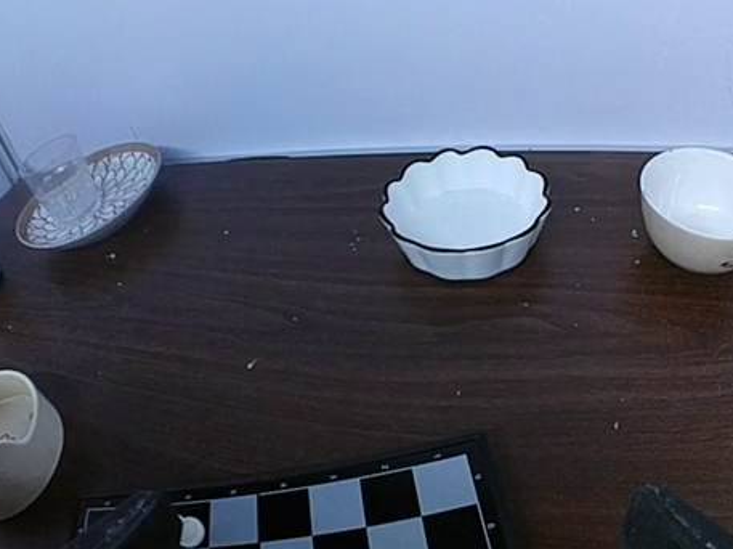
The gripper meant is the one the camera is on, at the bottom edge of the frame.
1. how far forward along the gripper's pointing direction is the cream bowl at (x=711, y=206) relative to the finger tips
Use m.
Around 0.319 m forward.
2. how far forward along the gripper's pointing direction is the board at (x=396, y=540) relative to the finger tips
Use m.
Around 0.116 m forward.
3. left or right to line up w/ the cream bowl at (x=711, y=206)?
The cream bowl at (x=711, y=206)? right.
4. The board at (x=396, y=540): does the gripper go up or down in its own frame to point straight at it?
The gripper should go down.
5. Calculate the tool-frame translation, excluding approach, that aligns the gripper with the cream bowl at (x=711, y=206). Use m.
It's 0.265 m right and 0.051 m down.
